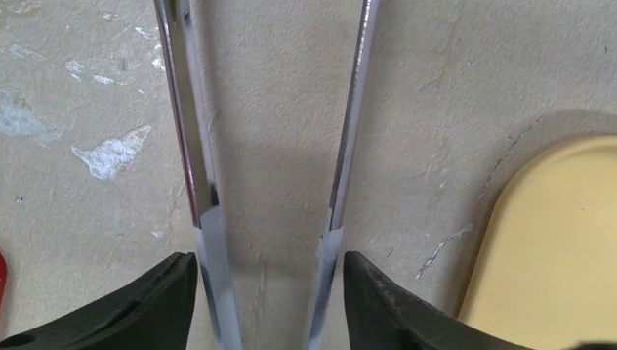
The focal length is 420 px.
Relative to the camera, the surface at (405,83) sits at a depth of 14.9 cm.
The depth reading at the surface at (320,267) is 16.5 cm.
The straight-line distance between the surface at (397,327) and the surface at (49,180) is 14.0 cm.
